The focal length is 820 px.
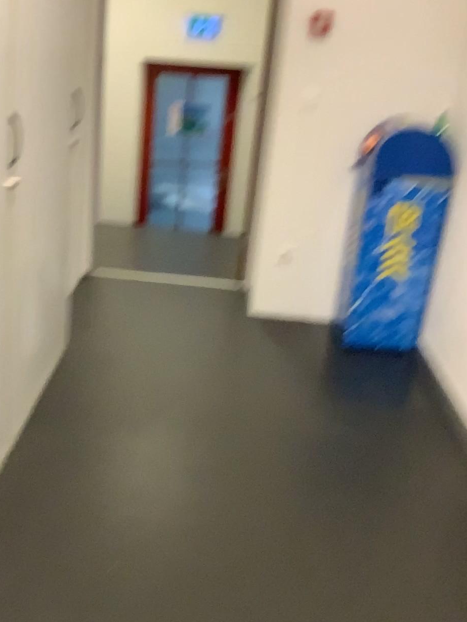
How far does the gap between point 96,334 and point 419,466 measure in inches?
67.6

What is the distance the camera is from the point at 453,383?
11.6ft

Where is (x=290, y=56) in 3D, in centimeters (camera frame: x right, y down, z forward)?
(28, -126, 412)

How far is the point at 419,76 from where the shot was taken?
4083mm

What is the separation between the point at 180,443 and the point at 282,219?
5.53ft

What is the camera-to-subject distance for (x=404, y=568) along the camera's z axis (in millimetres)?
2437

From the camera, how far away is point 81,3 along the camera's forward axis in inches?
162

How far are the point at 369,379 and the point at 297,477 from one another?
1.02 meters

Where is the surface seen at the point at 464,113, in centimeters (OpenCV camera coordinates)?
(108, -92, 391)

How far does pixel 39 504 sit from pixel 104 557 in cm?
33

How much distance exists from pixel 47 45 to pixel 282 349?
186 cm

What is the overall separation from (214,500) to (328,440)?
0.68 meters

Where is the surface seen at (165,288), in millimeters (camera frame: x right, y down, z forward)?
(-401, -132, 4753)

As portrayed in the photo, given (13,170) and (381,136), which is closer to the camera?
(13,170)

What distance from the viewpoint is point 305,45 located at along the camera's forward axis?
4064 millimetres

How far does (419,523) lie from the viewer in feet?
8.83

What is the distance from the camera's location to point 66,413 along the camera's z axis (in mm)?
3124

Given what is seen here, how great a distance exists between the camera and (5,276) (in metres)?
2.50

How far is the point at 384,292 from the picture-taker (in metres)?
4.00
